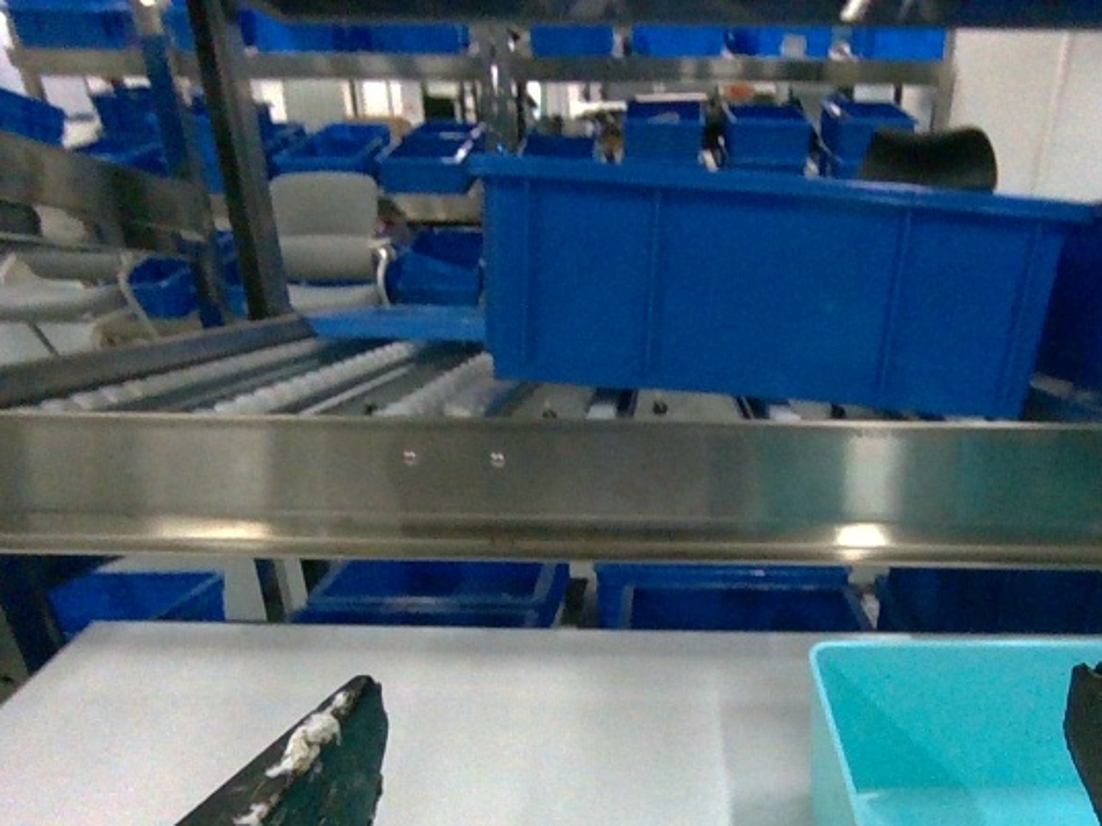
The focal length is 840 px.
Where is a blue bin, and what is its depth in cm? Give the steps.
Location: (640, 597)
Edges: (599, 596), (857, 600)
Apparent span = sqrt((857 - 599)**2 + (600 - 596)**2) = 258 px
Physical span ~ 37.9 cm
Distance from the camera = focal length * physical span / apparent span = 840 * 37.9 / 258 = 123.4 cm
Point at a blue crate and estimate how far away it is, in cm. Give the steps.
Location: (715, 257)
Edges: (488, 263), (1043, 309)
Apparent span = sqrt((1043 - 488)**2 + (309 - 263)**2) = 557 px
Physical span ~ 43.3 cm
Distance from the camera = focal length * physical span / apparent span = 840 * 43.3 / 557 = 65.3 cm
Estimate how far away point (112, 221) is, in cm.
107.3
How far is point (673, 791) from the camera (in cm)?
48.0
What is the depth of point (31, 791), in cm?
48.2
